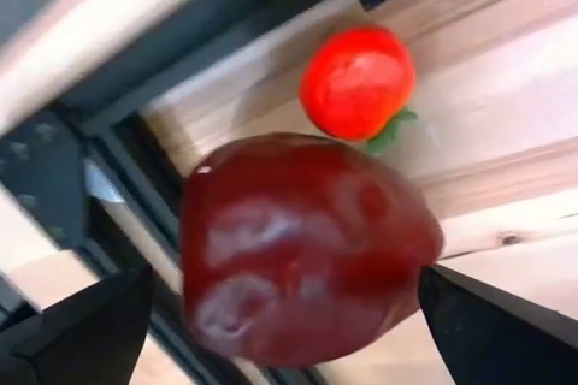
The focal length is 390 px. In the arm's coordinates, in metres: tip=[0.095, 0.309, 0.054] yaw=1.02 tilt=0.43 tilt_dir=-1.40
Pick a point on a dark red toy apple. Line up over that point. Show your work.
Dark red toy apple: at (304, 267)
Going straight down, the gripper lands at: (291, 284)
Error right in the picture ≈ 0.004 m
Error up in the picture ≈ 0.009 m
Picture right, in the arm's axes = (cos(yaw), sin(yaw)) = (cos(1.02), sin(1.02)) = (0.523, 0.852)
Picture up, in the arm's axes = (-sin(yaw), cos(yaw)) = (-0.852, 0.523)
Move = error right · picture right + error up · picture up = 0.004 · (0.523, 0.852) + 0.009 · (-0.852, 0.523) = (-0.006, 0.008) m
New position = tip + move = (0.095, 0.309) + (-0.006, 0.008) = (0.089, 0.317) m
Length of the move = √((-0.006)² + 0.008²) = 0.010 m
Already lined up (within 0.02 m)? 0.010 < 0.02, so yes
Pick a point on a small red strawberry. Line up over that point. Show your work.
Small red strawberry: at (357, 80)
Going straight down, the gripper lands at: (291, 284)
Error right in the picture ≈ 0.007 m
Error up in the picture ≈ 0.048 m
Picture right, in the arm's axes = (cos(yaw), sin(yaw)) = (cos(1.02), sin(1.02)) = (0.523, 0.852)
Picture up, in the arm's axes = (-sin(yaw), cos(yaw)) = (-0.852, 0.523)
Move = error right · picture right + error up · picture up = 0.007 · (0.523, 0.852) + 0.048 · (-0.852, 0.523) = (-0.037, 0.031) m
New position = tip + move = (0.095, 0.309) + (-0.037, 0.031) = (0.058, 0.340) m
Length of the move = √((-0.037)² + 0.031²) = 0.048 m
Already lined up (within 0.02 m)? 0.048 ≥ 0.02, so no
